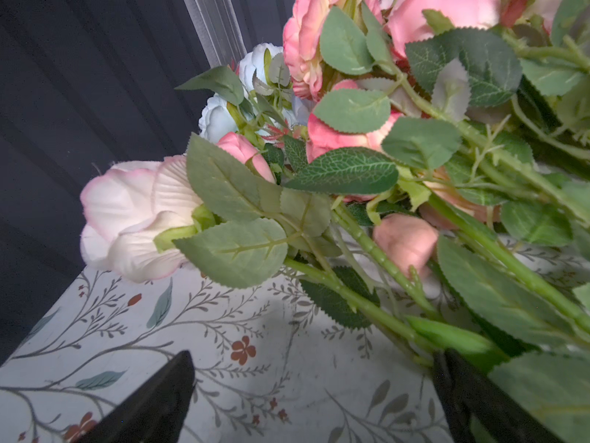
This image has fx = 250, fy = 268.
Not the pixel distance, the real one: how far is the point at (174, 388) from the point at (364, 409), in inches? 3.4in
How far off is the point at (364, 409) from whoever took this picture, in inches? 4.6in
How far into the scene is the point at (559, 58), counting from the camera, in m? 0.114m
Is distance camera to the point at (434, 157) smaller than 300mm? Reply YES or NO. YES
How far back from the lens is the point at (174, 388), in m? 0.085m
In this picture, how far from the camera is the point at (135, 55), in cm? 30.0cm
